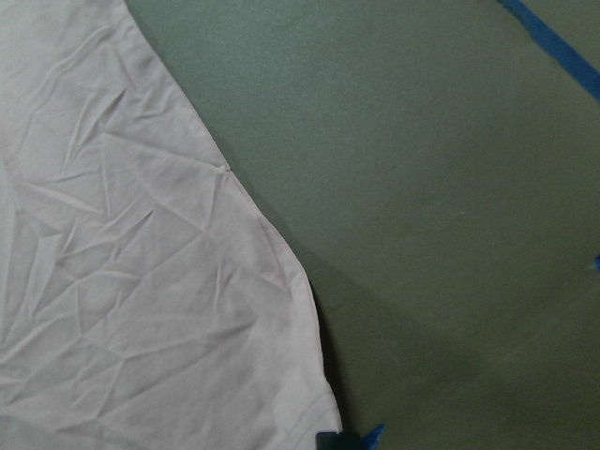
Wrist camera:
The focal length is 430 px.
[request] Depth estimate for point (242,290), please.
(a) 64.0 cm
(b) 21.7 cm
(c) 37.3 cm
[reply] b
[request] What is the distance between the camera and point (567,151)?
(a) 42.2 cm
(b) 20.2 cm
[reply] b
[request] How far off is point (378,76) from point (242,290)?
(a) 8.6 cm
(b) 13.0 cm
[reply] b
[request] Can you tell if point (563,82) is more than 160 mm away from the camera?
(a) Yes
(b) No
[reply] a
